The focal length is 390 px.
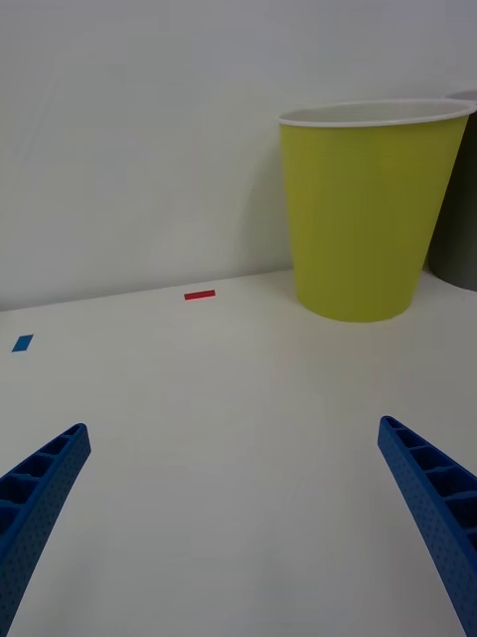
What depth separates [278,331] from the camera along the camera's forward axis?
475 mm

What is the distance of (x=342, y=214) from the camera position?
39.9 cm

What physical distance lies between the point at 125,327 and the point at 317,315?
24.9 cm

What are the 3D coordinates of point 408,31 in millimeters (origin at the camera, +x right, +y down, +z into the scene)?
(217, -365, 489)

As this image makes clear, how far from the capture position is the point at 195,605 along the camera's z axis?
23.1 centimetres

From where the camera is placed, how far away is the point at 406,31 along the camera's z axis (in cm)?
48.9

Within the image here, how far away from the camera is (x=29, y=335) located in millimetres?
512

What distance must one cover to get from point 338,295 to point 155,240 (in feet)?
0.916

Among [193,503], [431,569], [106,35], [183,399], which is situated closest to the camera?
[431,569]

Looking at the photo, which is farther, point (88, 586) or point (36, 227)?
point (36, 227)

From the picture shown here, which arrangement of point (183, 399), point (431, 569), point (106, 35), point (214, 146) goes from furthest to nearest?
point (214, 146)
point (106, 35)
point (183, 399)
point (431, 569)

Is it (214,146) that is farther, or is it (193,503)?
(214,146)

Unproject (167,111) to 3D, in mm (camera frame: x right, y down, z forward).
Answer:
(-87, -262, 488)

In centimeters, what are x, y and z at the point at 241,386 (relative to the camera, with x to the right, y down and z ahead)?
(0.5, 6.6, 39.3)

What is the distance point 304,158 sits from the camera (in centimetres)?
39.1

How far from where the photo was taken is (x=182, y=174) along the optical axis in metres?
0.530

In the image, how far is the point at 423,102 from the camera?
1.501ft

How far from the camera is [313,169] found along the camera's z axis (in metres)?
0.388

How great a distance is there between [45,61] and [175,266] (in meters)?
0.294

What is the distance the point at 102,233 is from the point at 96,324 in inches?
5.33

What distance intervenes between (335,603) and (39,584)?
7.32 inches

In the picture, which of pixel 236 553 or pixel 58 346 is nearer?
pixel 236 553

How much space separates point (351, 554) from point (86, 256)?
50.2 centimetres
